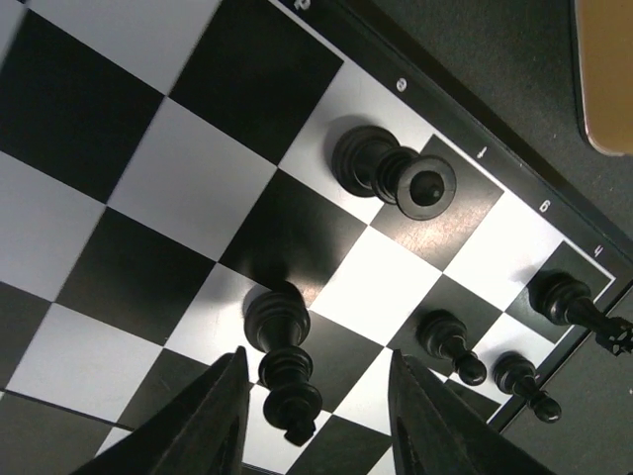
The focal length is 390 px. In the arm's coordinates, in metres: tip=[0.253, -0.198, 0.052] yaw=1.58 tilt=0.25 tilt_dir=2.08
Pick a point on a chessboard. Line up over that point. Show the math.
Chessboard: at (170, 128)
Spot straight below the gripper: (320, 374)
Error right in the picture ≈ -0.031 m
Error up in the picture ≈ 0.057 m
Picture right, in the arm's axes = (cos(yaw), sin(yaw)) = (cos(1.58), sin(1.58)) = (-0.009, 1.000)
Picture up, in the arm's axes = (-sin(yaw), cos(yaw)) = (-1.000, -0.009)
Move = error right × picture right + error up × picture up = -0.031 × (-0.009, 1.000) + 0.057 × (-1.000, -0.009) = (-0.057, -0.032) m
Goal = tip + move = (0.253, -0.198) + (-0.057, -0.032) = (0.196, -0.230) m
Distance to move = √((-0.057)² + (-0.032)²) = 0.065 m
Lined up already (within 0.02 m)? 0.065 ≥ 0.02, so no
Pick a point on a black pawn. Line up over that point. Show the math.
Black pawn: at (442, 331)
Spot straight below the gripper: (320, 374)
Error right in the picture ≈ 0.046 m
Error up in the picture ≈ -0.006 m, after correcting for the viewing angle (in raw pixels, the point is above the landing spot)
Picture right, in the arm's axes = (cos(yaw), sin(yaw)) = (cos(1.58), sin(1.58)) = (-0.009, 1.000)
Picture up, in the arm's axes = (-sin(yaw), cos(yaw)) = (-1.000, -0.009)
Move = error right × picture right + error up × picture up = 0.046 × (-0.009, 1.000) + (-0.006) × (-1.000, -0.009) = (0.006, 0.046) m
Goal = tip + move = (0.253, -0.198) + (0.006, 0.046) = (0.259, -0.152) m
Distance to move = √(0.006² + 0.046²) = 0.046 m
Lined up already (within 0.02 m)? 0.046 ≥ 0.02, so no
